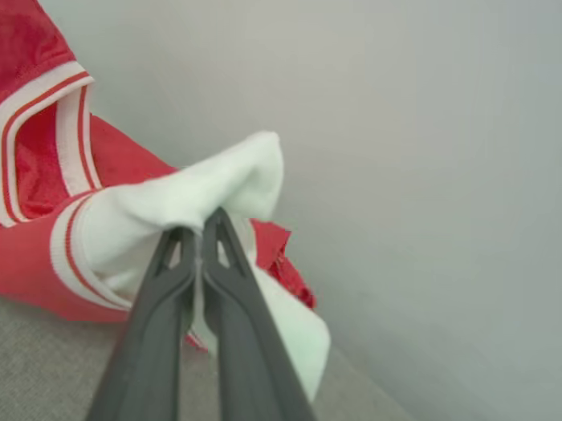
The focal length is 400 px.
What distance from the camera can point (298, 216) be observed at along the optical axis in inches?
16.32

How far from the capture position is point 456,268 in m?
0.381

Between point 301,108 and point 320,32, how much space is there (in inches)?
2.54

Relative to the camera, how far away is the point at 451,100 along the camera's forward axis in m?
0.310

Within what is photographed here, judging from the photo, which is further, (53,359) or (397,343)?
(397,343)

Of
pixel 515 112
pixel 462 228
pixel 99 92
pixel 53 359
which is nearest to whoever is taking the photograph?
pixel 53 359

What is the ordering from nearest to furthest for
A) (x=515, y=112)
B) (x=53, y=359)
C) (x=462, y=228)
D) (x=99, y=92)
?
1. (x=53, y=359)
2. (x=515, y=112)
3. (x=462, y=228)
4. (x=99, y=92)

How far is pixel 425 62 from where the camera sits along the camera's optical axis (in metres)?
0.303

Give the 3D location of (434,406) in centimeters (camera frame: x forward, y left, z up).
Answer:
(47.9, -16.6, -21.6)

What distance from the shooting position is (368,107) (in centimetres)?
33.3

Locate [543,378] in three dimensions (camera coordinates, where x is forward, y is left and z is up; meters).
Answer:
(0.407, -0.234, -0.153)

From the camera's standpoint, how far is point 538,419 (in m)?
0.435

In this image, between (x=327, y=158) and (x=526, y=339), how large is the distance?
236mm

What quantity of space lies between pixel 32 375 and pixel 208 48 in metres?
0.300

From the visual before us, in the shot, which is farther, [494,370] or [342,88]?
[494,370]

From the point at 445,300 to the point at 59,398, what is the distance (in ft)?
1.126

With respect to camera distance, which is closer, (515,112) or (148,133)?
(515,112)

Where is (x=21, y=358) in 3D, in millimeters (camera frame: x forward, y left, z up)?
(173, 127, -75)

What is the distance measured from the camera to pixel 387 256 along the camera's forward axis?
0.401m

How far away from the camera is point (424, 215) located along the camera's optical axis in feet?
1.201

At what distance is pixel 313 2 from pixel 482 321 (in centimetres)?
31.6

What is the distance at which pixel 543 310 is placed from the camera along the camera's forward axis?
0.372 m

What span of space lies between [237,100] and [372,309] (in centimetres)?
25.8
